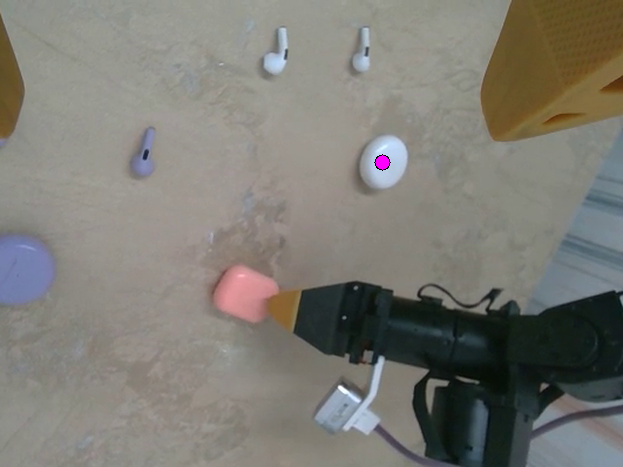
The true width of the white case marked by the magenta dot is 2.0 inches.
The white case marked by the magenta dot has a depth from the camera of 16.5 inches.
